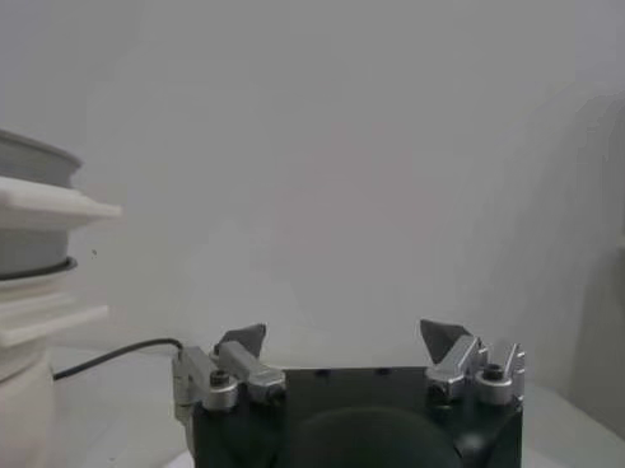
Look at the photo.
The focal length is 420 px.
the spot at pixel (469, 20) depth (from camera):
0.587 meters
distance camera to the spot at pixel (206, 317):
0.588 meters
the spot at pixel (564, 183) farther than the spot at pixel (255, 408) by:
0.472 meters
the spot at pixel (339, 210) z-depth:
0.591 meters
